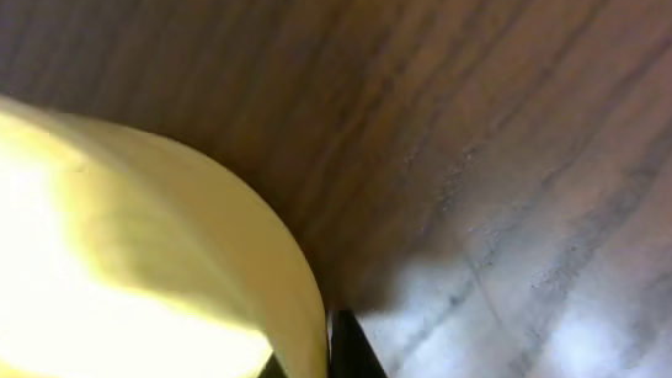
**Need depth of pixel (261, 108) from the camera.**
3.5 inches

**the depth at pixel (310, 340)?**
3.2 inches

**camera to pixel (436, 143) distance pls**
3.4 inches

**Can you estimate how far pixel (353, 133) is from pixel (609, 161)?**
2.1 inches

